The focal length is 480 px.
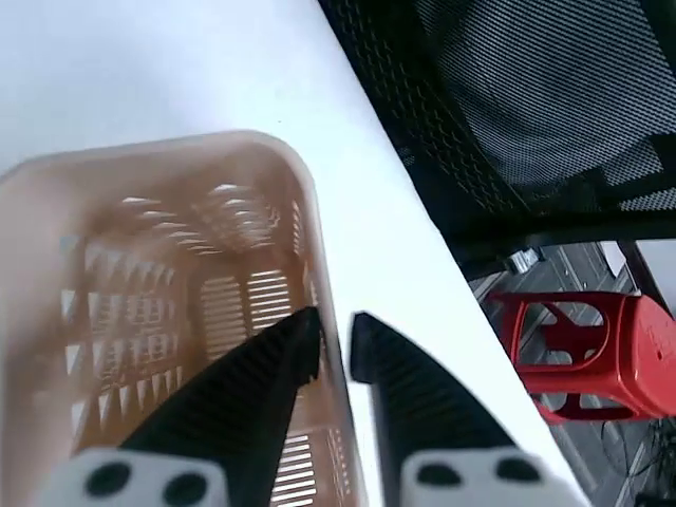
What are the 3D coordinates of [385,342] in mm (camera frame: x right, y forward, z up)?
(13, 115, -23)

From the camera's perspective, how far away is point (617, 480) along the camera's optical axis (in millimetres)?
1606

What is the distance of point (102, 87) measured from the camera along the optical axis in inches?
10.69

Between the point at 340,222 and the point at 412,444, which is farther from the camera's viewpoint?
the point at 340,222

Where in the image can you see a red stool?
(592, 338)

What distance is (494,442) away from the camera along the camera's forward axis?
0.084 meters

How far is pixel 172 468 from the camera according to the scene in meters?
0.076

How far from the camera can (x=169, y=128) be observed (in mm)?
290

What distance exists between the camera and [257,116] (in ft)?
1.068

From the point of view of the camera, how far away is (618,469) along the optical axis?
1.622 meters

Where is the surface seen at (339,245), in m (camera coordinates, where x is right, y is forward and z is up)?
(0.005, 0.344, 0.001)

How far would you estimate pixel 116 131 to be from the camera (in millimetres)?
271

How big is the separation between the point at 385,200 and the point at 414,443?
303mm

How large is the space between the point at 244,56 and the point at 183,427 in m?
0.292

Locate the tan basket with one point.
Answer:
[160, 153]

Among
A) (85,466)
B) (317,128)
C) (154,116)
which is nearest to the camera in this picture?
(85,466)

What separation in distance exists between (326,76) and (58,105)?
0.188 metres

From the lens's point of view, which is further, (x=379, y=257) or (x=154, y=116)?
(x=379, y=257)

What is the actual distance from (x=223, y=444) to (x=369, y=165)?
0.310 meters
